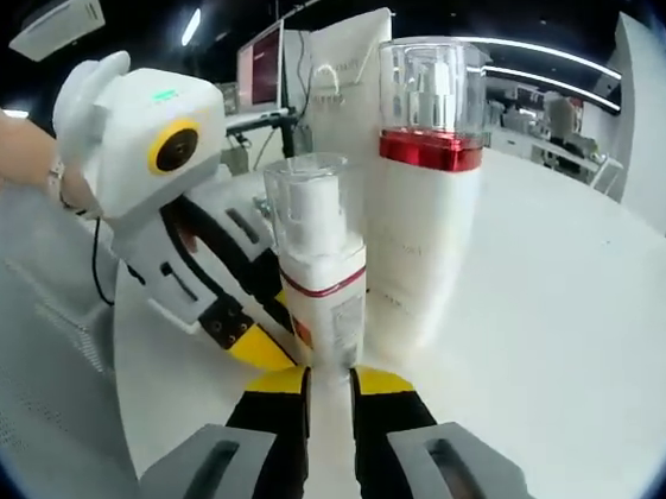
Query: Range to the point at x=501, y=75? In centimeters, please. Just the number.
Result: 315.9
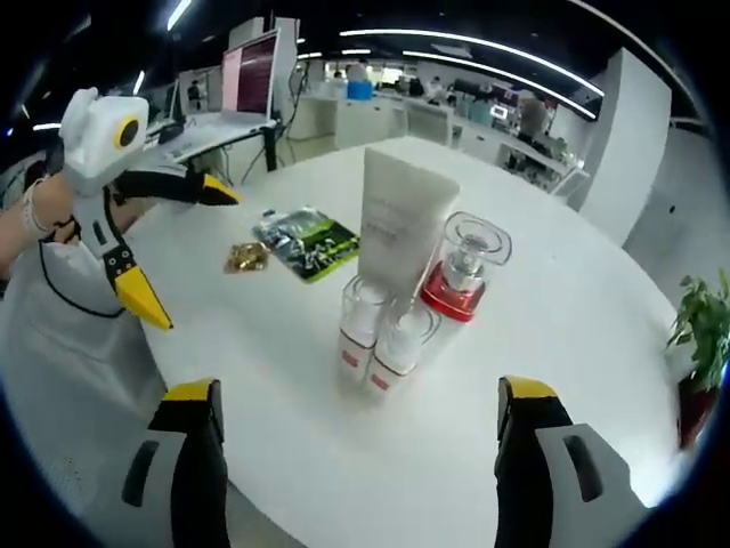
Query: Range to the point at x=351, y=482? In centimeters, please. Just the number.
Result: 14.8
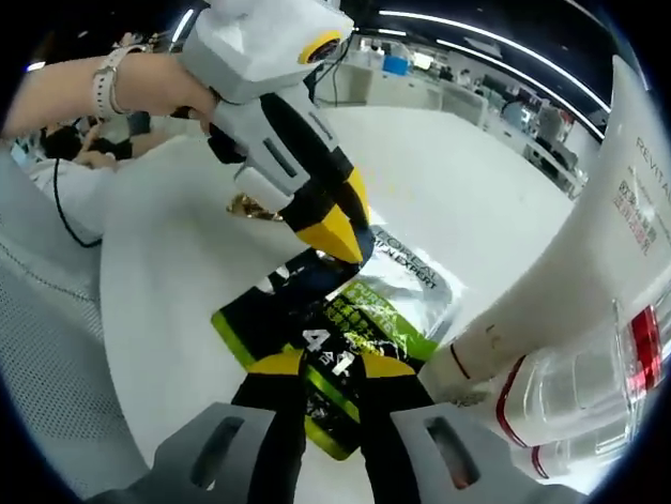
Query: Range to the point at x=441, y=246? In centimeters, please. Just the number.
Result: 19.9
